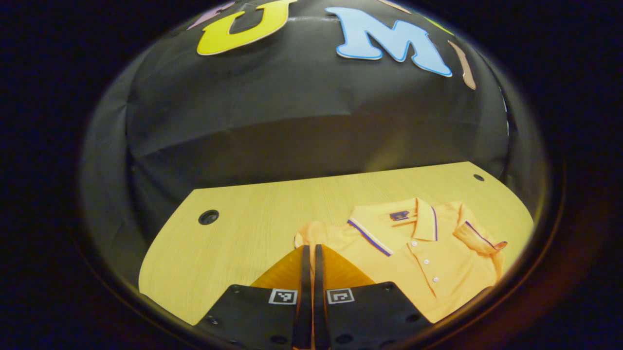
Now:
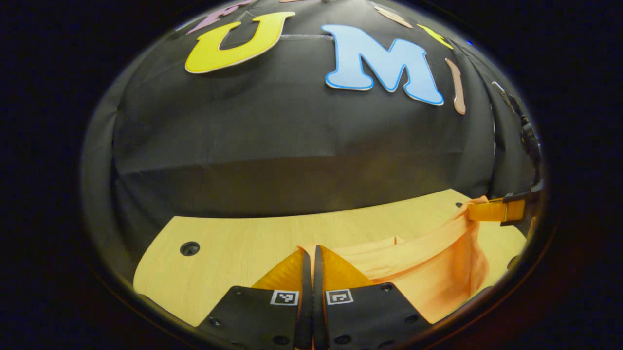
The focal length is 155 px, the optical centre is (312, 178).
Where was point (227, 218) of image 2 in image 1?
[248, 185]
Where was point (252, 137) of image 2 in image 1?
[271, 103]
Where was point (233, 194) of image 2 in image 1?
[254, 160]
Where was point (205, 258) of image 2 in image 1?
[222, 227]
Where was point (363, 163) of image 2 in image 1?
[380, 125]
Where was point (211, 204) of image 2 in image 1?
[232, 172]
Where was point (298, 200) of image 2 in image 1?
[318, 162]
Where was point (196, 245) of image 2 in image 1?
[216, 213]
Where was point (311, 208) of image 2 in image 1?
[332, 170]
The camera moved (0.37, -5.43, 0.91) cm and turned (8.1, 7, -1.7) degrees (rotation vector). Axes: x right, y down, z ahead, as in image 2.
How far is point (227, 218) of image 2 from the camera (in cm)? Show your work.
In image 1: (248, 185)
Lens distortion: too large to triangulate
Depth by eye ~ 38.7 cm
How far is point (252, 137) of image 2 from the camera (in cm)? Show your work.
In image 1: (271, 103)
Lens distortion: too large to triangulate
Depth by eye ~ 32.9 cm
